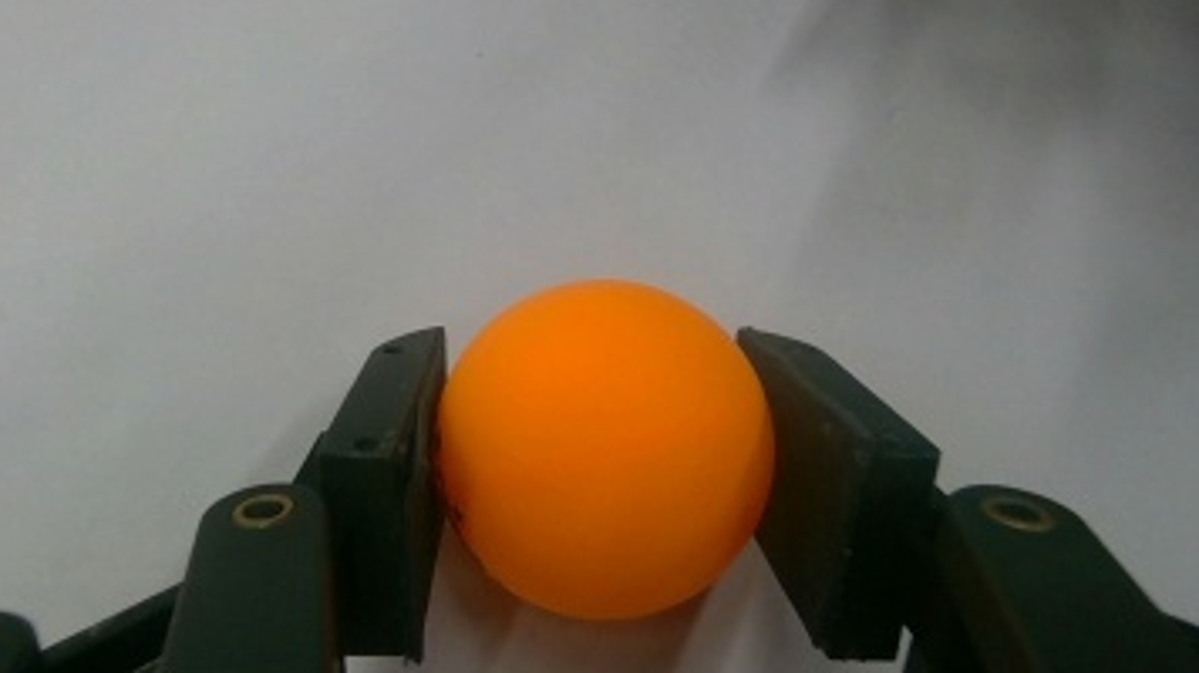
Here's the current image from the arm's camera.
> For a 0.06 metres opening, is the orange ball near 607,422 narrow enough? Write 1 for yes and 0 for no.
1
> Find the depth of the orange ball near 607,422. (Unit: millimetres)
Approximately 64 millimetres.
